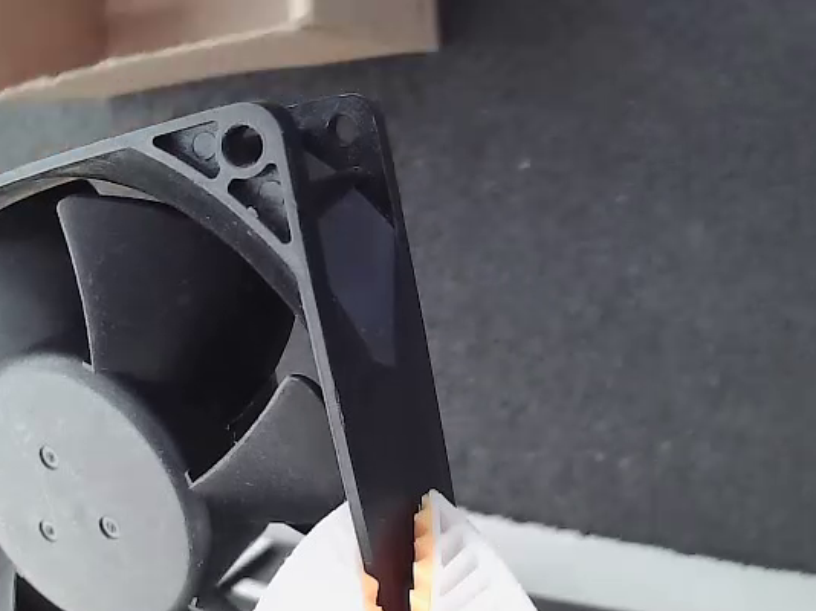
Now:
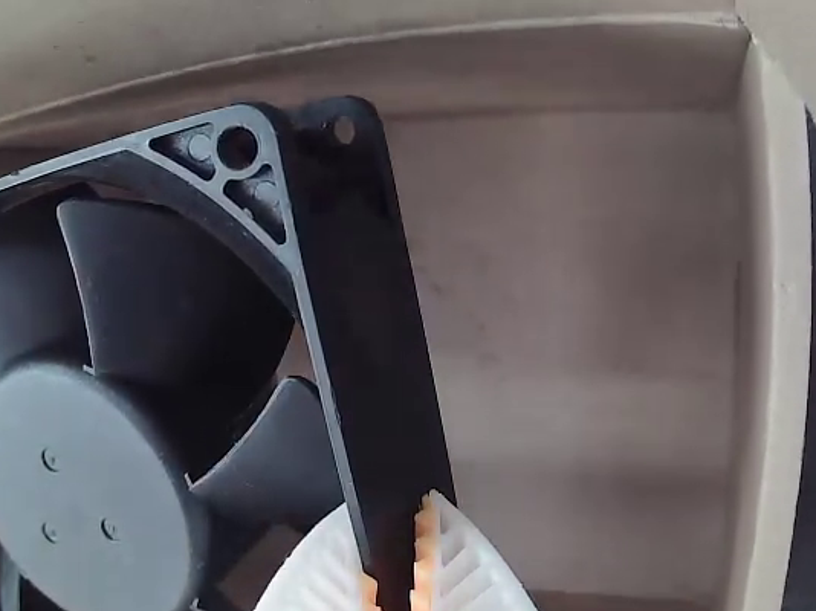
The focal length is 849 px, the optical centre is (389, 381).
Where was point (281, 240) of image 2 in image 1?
moved
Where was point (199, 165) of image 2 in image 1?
moved
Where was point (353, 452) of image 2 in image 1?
moved
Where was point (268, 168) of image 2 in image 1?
moved
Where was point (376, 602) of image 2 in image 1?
moved
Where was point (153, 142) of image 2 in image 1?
moved
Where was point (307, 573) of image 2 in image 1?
moved
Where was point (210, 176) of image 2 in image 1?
moved
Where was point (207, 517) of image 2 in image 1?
moved
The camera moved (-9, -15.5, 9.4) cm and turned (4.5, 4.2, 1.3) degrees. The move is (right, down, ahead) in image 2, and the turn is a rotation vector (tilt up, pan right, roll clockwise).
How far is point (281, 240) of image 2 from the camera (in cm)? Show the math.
In image 1: it moved, so can't triangulate
Depth ≈ 11.6 cm
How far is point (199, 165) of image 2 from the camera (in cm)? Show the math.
In image 1: it moved, so can't triangulate
Depth ≈ 11.6 cm
